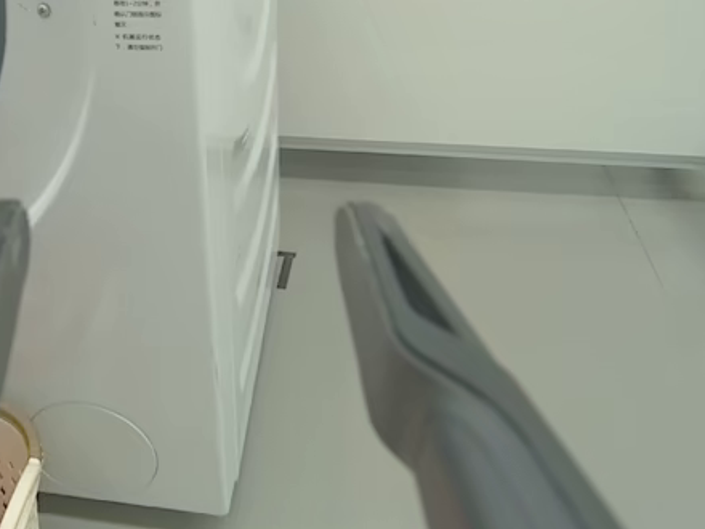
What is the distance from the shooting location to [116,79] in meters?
0.453

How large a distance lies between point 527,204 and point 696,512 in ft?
1.796

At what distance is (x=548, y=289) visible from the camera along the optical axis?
1009mm

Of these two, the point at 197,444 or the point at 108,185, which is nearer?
the point at 108,185

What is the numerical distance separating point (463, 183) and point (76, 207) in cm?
82.6

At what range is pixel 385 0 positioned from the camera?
108.5 centimetres

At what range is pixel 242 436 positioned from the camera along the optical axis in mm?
703

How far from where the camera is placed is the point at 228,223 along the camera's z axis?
0.581m

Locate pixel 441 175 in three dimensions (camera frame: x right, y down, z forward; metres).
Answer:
(0.128, -0.137, 1.272)

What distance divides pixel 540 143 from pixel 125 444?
0.787 meters

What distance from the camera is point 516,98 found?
1.153 m

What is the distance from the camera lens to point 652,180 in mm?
1281

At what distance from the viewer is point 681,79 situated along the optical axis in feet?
3.763

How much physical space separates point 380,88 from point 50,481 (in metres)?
0.731

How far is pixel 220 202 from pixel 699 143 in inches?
33.51

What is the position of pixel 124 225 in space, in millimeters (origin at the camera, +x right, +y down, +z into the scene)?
(-150, -25, 505)

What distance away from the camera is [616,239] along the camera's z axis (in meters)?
1.119

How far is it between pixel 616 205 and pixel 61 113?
2.942ft

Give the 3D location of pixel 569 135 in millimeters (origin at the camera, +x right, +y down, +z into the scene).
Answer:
(287, -179, 1180)
